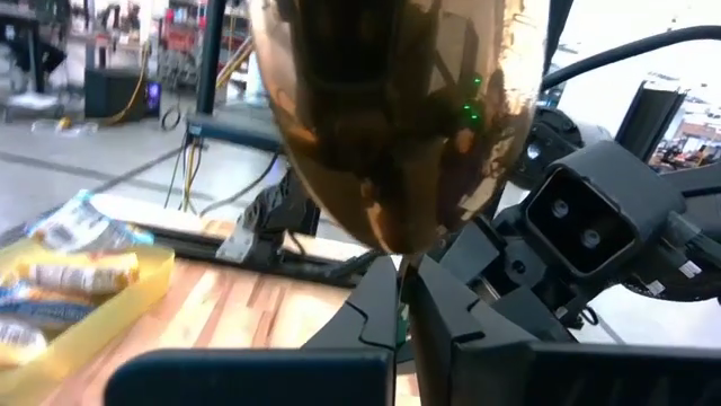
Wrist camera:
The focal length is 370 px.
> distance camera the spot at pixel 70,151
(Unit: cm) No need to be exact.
325 cm.
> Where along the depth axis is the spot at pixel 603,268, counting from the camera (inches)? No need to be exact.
6 in.
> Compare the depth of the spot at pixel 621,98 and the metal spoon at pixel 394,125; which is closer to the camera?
The metal spoon at pixel 394,125.
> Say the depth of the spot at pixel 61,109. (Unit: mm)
4119 mm.
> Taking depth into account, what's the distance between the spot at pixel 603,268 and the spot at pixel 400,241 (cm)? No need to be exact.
13 cm.
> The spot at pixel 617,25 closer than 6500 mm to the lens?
Yep.
